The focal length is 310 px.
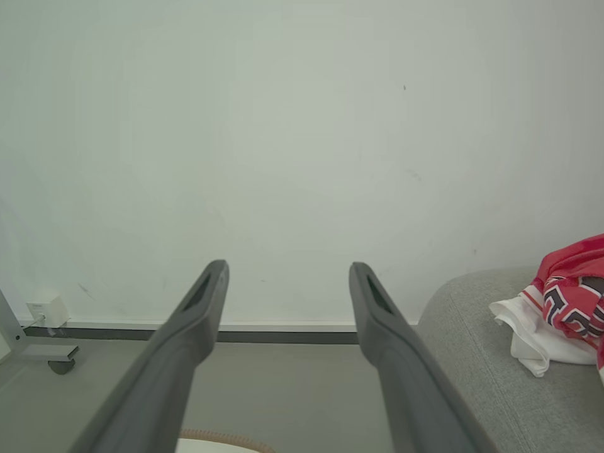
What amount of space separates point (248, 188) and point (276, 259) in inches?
7.11

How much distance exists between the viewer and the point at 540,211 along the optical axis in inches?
24.22

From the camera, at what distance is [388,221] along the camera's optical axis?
66.6 centimetres

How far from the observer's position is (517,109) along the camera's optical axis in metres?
0.561

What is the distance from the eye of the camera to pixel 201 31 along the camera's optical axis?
0.587 m

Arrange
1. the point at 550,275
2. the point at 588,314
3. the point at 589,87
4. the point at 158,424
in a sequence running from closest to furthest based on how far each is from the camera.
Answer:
the point at 158,424, the point at 588,314, the point at 550,275, the point at 589,87

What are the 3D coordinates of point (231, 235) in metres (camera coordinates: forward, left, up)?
(0.727, 0.170, -0.022)

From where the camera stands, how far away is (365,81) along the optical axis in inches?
22.89

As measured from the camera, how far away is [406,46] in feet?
1.818

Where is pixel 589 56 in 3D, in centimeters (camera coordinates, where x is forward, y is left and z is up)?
(51.5, -47.6, 28.2)

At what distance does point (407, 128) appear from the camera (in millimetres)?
599

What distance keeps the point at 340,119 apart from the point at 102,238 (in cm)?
66.4

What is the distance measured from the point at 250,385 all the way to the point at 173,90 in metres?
0.672

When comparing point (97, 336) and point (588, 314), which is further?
point (97, 336)

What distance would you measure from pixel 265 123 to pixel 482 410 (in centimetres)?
57.3

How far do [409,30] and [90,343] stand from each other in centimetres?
114.1

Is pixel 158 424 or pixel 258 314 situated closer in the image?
pixel 158 424

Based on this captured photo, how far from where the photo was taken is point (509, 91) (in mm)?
553

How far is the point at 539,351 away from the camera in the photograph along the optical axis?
0.262m

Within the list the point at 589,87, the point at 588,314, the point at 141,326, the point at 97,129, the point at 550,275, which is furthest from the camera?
the point at 141,326

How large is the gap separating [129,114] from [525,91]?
76.5cm

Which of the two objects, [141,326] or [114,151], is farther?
[141,326]

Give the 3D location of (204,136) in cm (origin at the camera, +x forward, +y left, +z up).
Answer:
(65.4, 20.7, 18.9)
